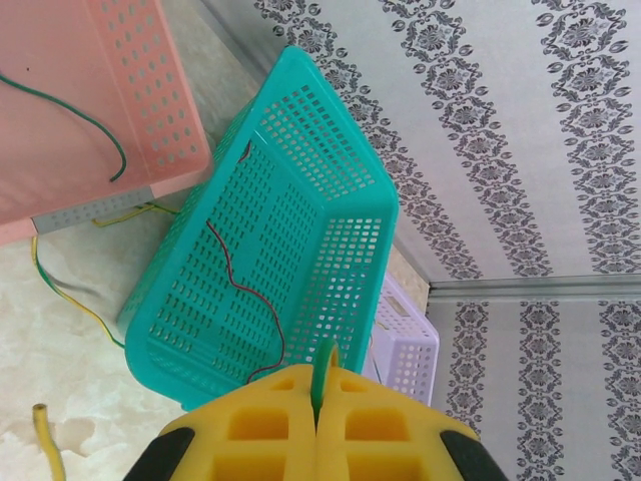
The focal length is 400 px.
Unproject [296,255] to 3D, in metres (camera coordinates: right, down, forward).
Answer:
(-0.022, 0.015, 0.526)

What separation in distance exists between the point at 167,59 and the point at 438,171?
0.437 metres

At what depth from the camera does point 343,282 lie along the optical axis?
0.501 meters

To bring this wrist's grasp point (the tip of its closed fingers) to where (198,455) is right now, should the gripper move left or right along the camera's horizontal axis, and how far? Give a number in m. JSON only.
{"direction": "left", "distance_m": 0.018}

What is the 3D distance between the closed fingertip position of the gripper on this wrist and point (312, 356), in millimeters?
374

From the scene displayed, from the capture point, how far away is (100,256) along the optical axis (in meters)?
0.332

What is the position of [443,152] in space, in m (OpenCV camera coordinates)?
(0.192, -0.135, 0.583)

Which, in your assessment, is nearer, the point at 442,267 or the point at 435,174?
the point at 435,174

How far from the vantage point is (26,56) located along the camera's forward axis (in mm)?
300

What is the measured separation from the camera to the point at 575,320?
0.741m

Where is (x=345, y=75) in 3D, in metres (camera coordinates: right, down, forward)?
(0.041, -0.220, 0.513)

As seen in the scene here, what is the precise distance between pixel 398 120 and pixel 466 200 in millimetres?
201

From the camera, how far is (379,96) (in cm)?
52.8

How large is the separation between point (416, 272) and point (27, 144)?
0.736m

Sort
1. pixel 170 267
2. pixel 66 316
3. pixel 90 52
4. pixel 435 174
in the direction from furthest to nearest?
pixel 435 174
pixel 90 52
pixel 66 316
pixel 170 267

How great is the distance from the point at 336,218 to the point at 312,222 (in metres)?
0.035

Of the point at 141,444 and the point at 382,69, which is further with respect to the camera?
the point at 382,69

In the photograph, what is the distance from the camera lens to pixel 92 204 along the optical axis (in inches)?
9.88

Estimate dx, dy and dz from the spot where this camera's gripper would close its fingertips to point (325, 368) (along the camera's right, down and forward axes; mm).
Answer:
(1, -9, -13)

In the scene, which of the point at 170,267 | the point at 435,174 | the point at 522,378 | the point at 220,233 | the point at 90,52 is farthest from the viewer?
the point at 522,378

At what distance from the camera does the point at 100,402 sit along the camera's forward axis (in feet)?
1.052

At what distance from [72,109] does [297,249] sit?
0.298 meters

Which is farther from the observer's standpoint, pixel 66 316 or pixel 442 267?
pixel 442 267

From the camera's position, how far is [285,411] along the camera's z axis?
2.79 inches

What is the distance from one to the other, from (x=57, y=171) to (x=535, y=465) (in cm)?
80.4

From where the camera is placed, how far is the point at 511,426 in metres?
0.710

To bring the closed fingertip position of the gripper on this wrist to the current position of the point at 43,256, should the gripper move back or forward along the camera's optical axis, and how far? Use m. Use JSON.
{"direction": "forward", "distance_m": 0.205}
